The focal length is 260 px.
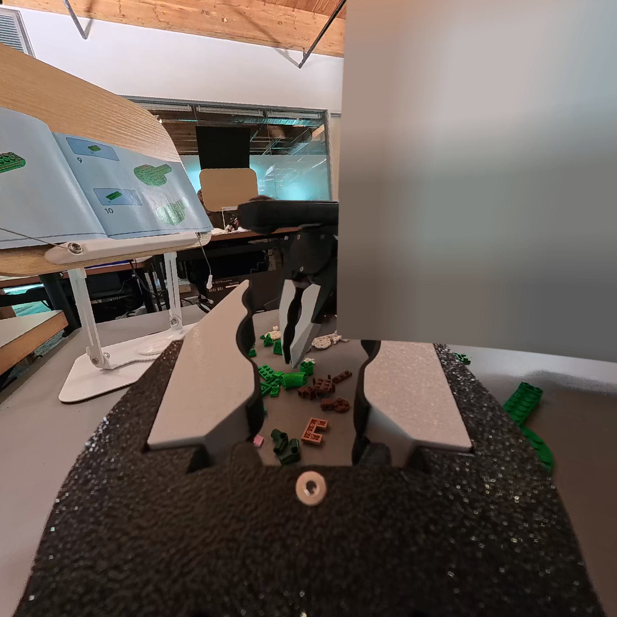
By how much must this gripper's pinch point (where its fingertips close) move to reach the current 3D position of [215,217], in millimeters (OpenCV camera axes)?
(-620, -589, 1573)

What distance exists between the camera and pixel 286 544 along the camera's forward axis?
0.043 metres

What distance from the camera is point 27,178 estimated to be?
24.5 cm

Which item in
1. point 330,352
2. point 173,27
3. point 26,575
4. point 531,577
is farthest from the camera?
point 173,27

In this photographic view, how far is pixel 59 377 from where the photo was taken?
0.354m

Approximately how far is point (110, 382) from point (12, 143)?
0.853 feet

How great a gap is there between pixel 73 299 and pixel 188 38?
10.742ft

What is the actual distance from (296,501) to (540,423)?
25.1 centimetres

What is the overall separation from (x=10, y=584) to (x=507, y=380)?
38.7cm

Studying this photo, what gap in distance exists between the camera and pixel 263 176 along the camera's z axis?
3812 millimetres

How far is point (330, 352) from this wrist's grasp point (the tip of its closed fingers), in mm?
215

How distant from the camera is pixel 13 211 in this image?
0.759 ft

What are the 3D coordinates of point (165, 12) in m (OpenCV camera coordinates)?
(-1.542, -3.207, 2.801)

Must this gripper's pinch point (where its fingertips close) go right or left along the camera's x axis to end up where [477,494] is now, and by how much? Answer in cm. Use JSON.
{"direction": "right", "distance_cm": 3.4}

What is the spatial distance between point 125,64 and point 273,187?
201.1 centimetres

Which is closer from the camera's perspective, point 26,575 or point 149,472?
point 149,472

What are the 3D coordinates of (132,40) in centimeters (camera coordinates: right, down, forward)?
(-189.8, -289.6, 279.2)

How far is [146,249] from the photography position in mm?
343

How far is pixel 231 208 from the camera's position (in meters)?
1.640

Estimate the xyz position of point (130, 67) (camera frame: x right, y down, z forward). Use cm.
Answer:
(-195.6, -265.1, 284.2)

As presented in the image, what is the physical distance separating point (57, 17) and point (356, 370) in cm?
445.5

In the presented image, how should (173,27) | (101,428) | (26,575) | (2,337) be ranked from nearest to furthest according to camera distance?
(101,428) → (26,575) → (2,337) → (173,27)

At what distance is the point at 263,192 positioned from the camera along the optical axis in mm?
3830

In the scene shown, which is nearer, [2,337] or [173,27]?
[2,337]

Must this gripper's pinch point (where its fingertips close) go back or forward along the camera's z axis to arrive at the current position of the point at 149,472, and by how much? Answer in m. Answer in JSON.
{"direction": "back", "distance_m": 0.097}

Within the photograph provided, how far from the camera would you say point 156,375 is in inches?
3.06

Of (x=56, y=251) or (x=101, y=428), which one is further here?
(x=56, y=251)
